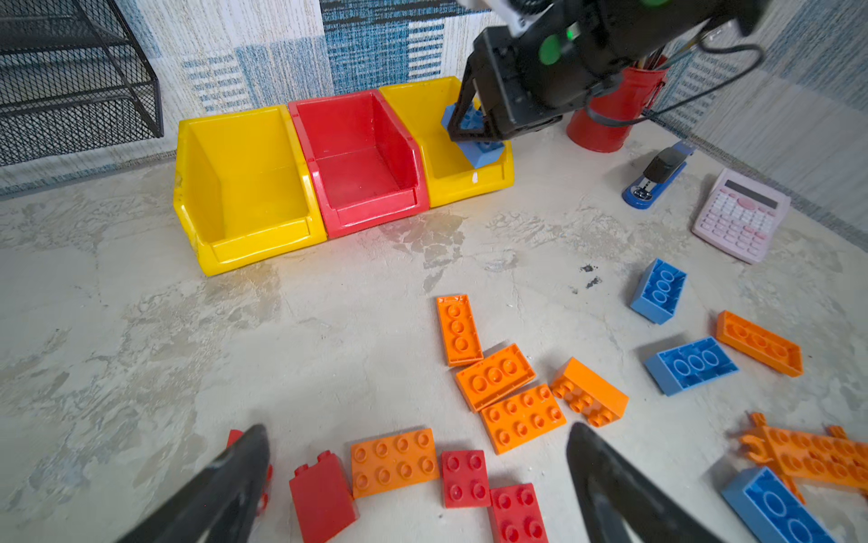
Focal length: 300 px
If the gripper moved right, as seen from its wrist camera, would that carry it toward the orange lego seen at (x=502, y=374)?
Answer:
Yes.
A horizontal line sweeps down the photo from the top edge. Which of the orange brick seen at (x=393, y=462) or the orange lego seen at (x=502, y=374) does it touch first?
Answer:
The orange lego.
